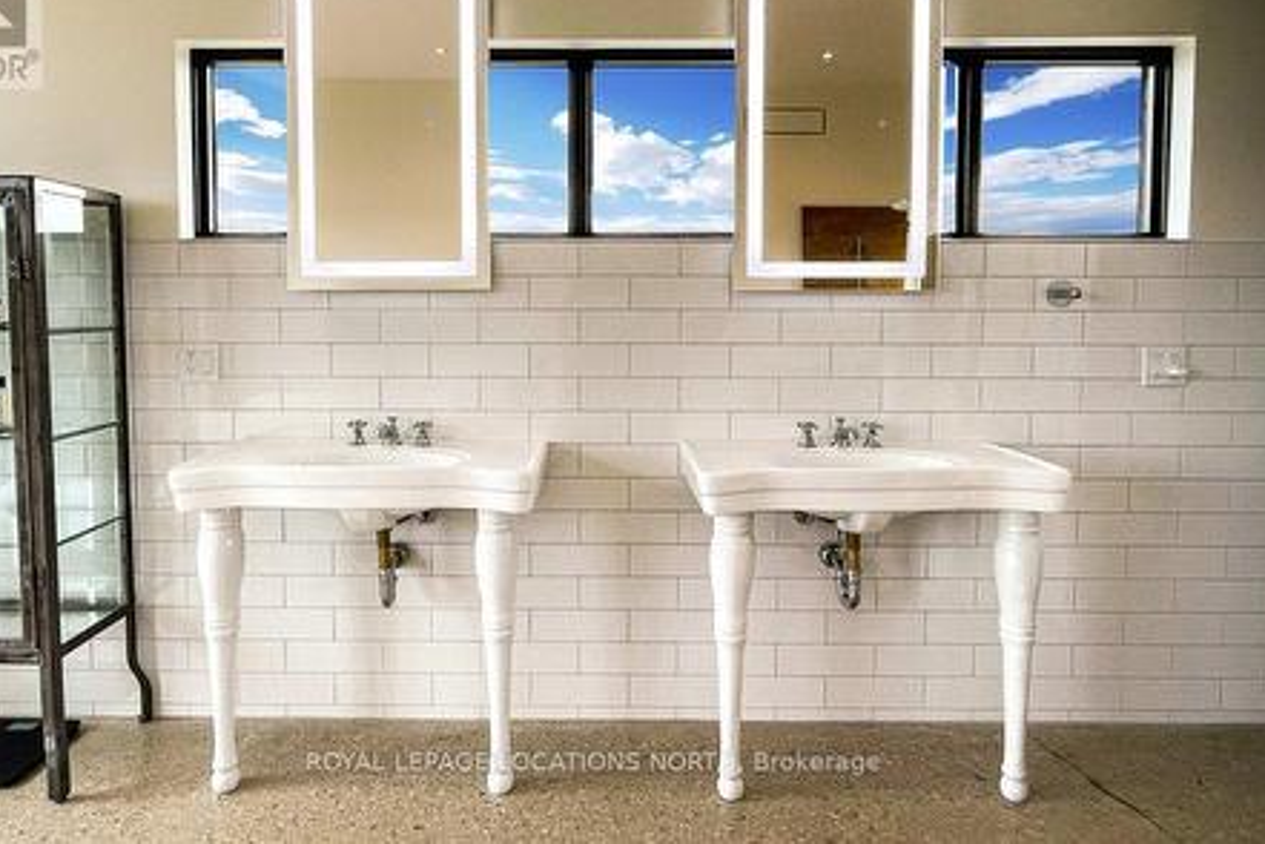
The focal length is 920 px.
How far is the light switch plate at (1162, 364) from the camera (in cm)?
284.4
